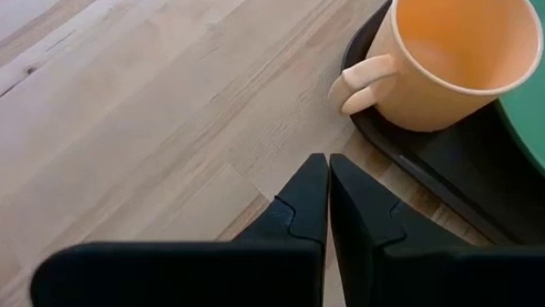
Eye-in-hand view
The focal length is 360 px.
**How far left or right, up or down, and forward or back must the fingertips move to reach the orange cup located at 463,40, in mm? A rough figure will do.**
Right: 108 millimetres / up: 15 millimetres / forward: 163 millimetres.

